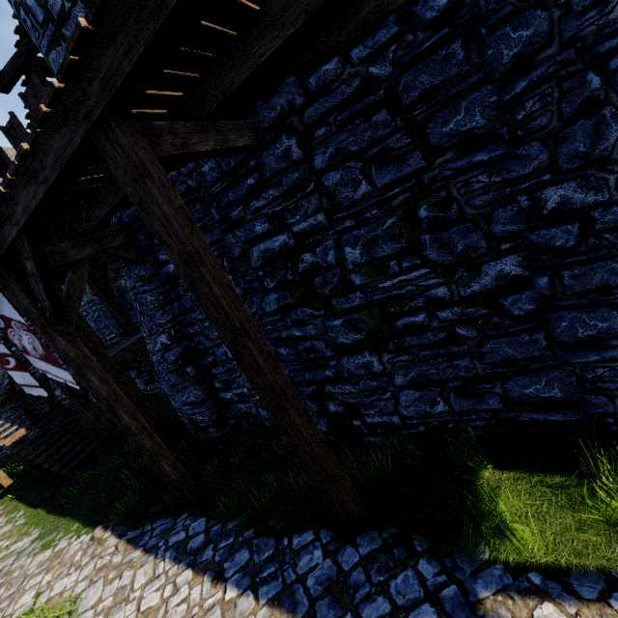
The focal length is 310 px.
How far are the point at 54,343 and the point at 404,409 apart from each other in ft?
19.6

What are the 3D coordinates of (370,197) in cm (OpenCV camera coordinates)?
(84, -152, 422)

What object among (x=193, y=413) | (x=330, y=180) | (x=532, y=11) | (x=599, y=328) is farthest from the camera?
(x=193, y=413)

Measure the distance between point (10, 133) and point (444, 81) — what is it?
1549 centimetres

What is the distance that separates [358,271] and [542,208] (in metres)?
2.25

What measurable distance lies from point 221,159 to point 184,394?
5.18 meters

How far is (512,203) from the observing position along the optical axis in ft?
11.7

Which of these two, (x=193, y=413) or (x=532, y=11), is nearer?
(x=532, y=11)

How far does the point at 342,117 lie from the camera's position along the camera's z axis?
399cm

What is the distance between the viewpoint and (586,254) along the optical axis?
3.26 metres

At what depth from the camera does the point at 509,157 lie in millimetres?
3443

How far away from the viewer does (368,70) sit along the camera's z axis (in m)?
3.71

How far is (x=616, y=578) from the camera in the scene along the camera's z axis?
2734mm

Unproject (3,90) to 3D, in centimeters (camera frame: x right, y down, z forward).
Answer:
(-1064, -761, 1076)

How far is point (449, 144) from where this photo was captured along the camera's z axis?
11.8 feet

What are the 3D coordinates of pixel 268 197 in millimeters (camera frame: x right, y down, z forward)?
(-634, -1764, 4887)

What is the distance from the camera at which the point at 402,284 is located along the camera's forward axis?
439 cm

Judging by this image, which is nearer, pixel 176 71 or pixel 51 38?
pixel 176 71

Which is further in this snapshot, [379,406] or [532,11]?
[379,406]

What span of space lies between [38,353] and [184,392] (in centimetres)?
320

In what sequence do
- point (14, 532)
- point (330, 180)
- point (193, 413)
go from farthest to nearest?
1. point (14, 532)
2. point (193, 413)
3. point (330, 180)

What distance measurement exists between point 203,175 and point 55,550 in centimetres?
872

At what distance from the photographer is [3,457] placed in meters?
16.9
